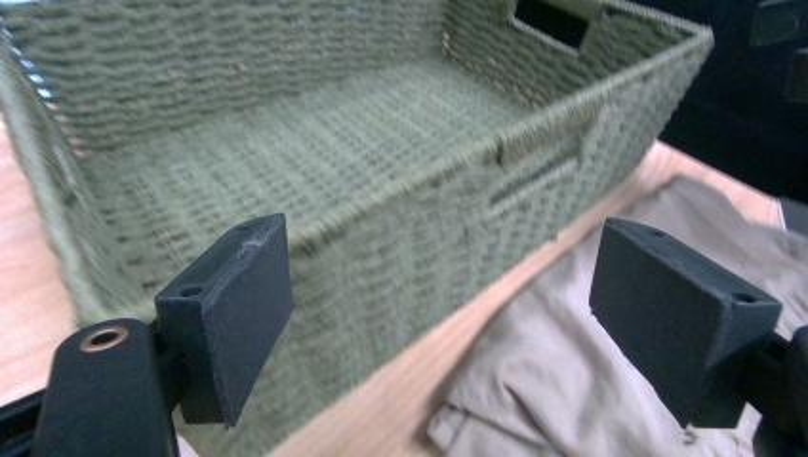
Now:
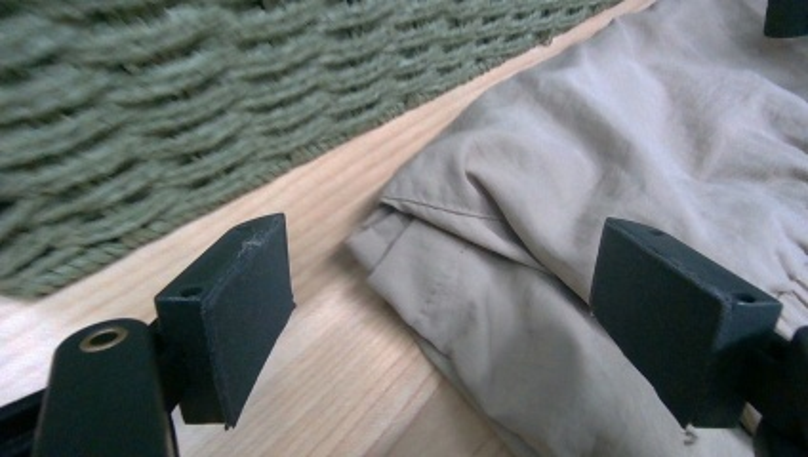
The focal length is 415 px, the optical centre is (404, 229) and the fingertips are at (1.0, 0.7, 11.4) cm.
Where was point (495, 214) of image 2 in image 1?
[525, 415]
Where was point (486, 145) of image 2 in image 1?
[516, 366]
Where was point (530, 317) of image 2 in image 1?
out of view
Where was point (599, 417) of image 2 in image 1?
out of view
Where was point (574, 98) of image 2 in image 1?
[573, 315]
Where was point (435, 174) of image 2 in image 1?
[483, 385]
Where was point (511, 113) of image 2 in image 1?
[531, 328]
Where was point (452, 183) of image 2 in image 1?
[495, 393]
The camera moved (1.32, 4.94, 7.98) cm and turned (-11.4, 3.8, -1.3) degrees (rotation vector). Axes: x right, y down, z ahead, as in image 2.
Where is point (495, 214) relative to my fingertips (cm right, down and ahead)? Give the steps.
Same point in image 1: (525, 415)
Lens distortion: small
With the camera's turn undone = (525, 415) rotated by (11.4, -3.8, 1.3) degrees = (486, 323)
Parallax in y = 323 - 214 = 109 px
Pixels from centre = 323 - 229 = 94 px
Depth = (focal length · move down - pixels from centre · move ahead) / parallax = (415 · 4.94 - 94 · 7.98) / 109 = (2050.1 - 750.12) / 109 = 1299.98 / 109 = 11.9 cm
Right of the camera = (x - centre x) · depth / focal length = (495 - 404) · 11.9 / 415 = 2.6 cm
Down from the camera = (y - centre y) · depth / focal length = (214 - 229) · 11.9 / 415 = -0.4 cm
From the fingertips = (right, down, depth) - fingertips = (2.6, -0.4, 11.9) - (1.0, 0.7, 11.4) = (1.6, -1.1, 0.5) cm
Would the fingertips close on that exact spot? maybe
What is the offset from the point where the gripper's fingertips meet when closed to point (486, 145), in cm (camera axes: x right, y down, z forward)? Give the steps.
Same point in image 1: (516, 366)
Lens distortion: small
With the camera's turn undone = (516, 366) rotated by (11.4, -3.8, 1.3) degrees = (481, 280)
Parallax in y = 280 - 145 = 135 px
Pixels from centre = 280 - 229 = 51 px
Depth = (focal length · move down - pixels from centre · move ahead) / parallax = (415 · 4.94 - 51 · 7.98) / 135 = (2050.1 - 406.98) / 135 = 1643.12 / 135 = 12.2 cm
Right of the camera = (x - centre x) · depth / focal length = (486 - 404) · 12.2 / 415 = 2.4 cm
Down from the camera = (y - centre y) · depth / focal length = (145 - 229) · 12.2 / 415 = -2.5 cm
From the fingertips = (right, down, depth) - fingertips = (2.4, -2.5, 12.2) - (1.0, 0.7, 11.4) = (1.4, -3.2, 0.8) cm
Would the fingertips close on that exact spot? no
